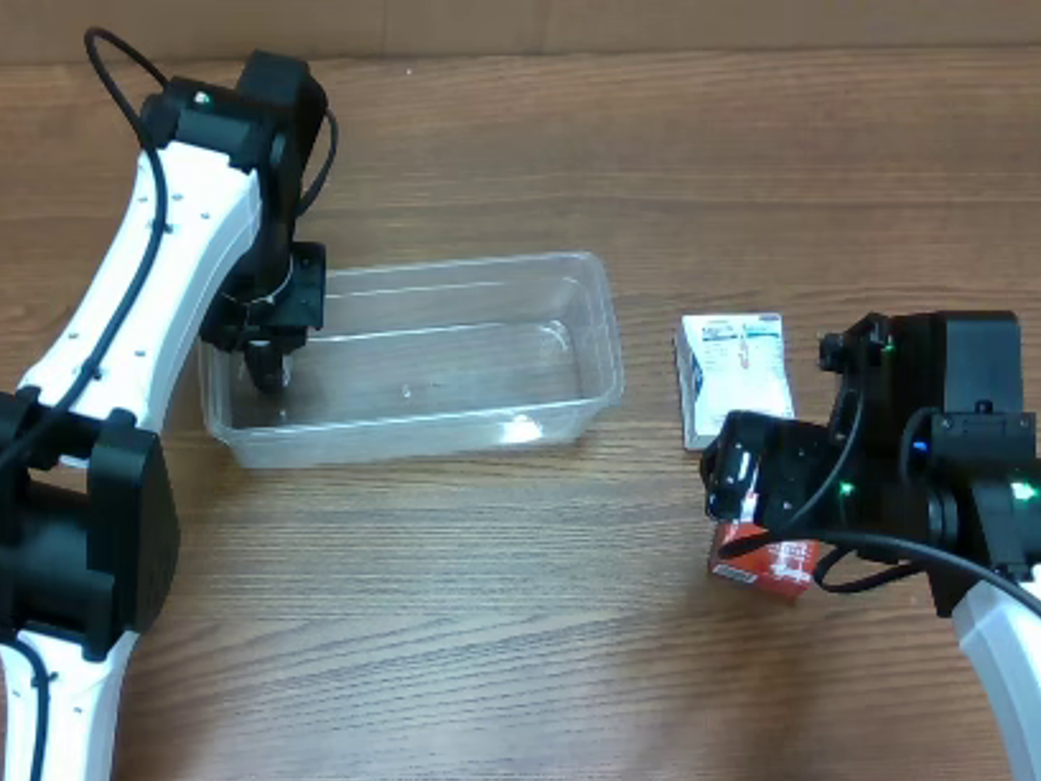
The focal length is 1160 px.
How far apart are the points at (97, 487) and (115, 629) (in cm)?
9.1
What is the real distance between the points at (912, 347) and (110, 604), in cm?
41.5
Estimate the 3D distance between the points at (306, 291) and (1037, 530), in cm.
47.7
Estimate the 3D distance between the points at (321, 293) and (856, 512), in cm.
37.3
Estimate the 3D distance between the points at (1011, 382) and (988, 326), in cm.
2.9
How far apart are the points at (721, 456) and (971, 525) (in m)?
0.20
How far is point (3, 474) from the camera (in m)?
0.53
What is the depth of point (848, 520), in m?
0.63
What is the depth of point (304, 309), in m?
0.80
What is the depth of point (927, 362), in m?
0.57
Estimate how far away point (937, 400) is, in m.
0.56
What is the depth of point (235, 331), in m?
0.81
